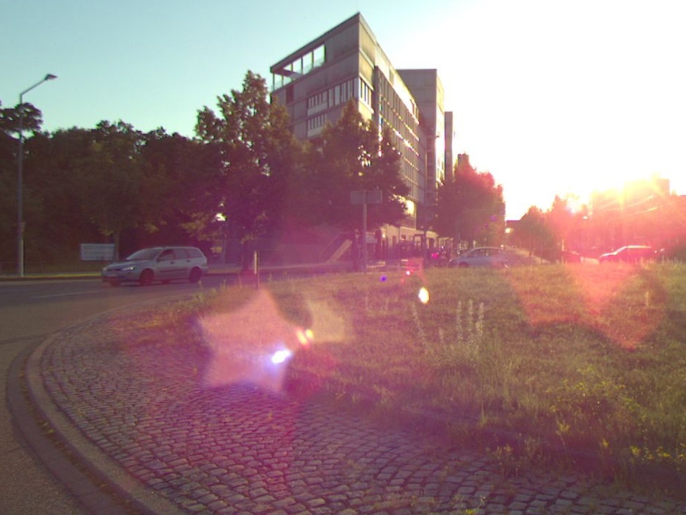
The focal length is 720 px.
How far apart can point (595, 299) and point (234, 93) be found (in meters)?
43.4

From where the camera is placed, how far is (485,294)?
15.1 m

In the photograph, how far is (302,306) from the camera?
13925 mm

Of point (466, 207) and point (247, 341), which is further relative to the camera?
point (466, 207)

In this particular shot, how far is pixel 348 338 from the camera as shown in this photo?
9272mm

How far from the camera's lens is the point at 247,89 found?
1989 inches

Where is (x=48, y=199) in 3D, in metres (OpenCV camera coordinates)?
(-25.50, -5.04, 68.07)

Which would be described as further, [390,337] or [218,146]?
[218,146]

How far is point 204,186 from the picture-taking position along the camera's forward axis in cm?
4749

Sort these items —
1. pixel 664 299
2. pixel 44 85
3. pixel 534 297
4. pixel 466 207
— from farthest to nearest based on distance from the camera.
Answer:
1. pixel 466 207
2. pixel 44 85
3. pixel 534 297
4. pixel 664 299

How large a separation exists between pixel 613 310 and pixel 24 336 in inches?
380

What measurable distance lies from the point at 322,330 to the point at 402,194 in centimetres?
4507

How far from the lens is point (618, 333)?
8.68m

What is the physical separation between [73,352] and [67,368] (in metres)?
1.51

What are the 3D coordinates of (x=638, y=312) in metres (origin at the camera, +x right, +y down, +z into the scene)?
(4.54, 0.82, 10.53)

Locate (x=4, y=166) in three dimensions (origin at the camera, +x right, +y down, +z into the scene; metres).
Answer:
(-31.53, -8.53, 73.76)

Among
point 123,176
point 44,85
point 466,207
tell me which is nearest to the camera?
point 44,85

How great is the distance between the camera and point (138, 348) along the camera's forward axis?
1008 cm

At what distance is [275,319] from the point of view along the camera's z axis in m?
11.7

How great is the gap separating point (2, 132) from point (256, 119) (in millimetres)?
35487

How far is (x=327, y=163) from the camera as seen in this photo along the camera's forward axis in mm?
54043

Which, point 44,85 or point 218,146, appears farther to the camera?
point 218,146

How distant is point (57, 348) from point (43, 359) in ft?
3.11
